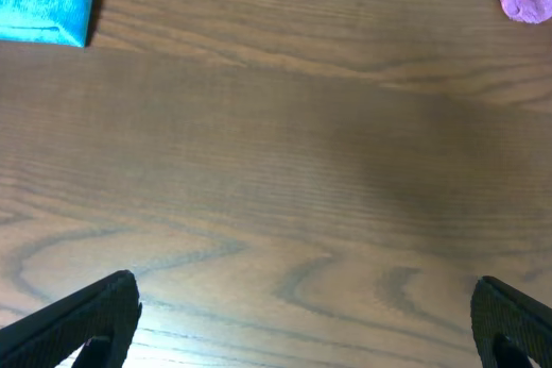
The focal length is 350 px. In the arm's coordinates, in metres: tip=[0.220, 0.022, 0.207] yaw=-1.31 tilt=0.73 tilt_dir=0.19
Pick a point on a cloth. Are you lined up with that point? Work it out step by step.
Cloth: at (36, 13)
Spot straight below the gripper: (286, 287)
Error right in the image ≈ -0.245 m
Error up in the image ≈ 0.245 m
Image right, in the arm's axes = (cos(yaw), sin(yaw)) = (cos(-1.31), sin(-1.31)) = (0.258, -0.966)
Image up, in the arm's axes = (-sin(yaw), cos(yaw)) = (0.966, 0.258)
Move = error right × image right + error up × image up = -0.245 × (0.258, -0.966) + 0.245 × (0.966, 0.258) = (0.173, 0.300) m
New position = tip + move = (0.220, 0.022) + (0.173, 0.300) = (0.393, 0.322) m
Length of the move = √(0.173² + 0.300²) = 0.346 m
Lined up (within 0.02 m)? 0.346 ≥ 0.02, so no
